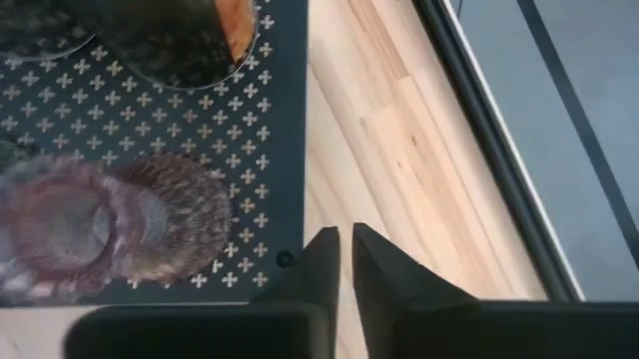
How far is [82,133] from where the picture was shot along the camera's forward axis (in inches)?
6.62

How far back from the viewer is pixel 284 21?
0.606ft

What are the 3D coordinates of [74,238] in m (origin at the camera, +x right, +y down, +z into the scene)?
(-0.067, 0.016, 0.089)

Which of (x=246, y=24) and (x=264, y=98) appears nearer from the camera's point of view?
(x=246, y=24)

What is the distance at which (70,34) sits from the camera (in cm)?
16.0

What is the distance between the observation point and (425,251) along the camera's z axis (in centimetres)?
33.2

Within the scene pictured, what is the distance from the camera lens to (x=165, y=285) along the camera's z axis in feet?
0.552

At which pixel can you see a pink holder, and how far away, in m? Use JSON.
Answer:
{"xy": [90, 224], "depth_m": 0.091}

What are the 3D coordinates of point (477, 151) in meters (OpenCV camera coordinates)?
(0.172, -0.033, 0.345)

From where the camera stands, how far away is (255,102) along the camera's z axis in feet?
0.591

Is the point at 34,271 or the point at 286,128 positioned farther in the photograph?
the point at 286,128

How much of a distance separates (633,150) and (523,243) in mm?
1488

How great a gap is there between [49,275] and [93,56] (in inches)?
5.27

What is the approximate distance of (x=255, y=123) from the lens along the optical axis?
179mm

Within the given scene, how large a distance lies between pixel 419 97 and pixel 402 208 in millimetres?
119

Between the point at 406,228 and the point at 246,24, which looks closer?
the point at 246,24

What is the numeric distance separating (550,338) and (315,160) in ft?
0.953

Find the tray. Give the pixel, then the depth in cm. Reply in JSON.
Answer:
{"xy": [290, 130], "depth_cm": 18.2}

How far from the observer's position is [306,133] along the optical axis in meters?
0.183
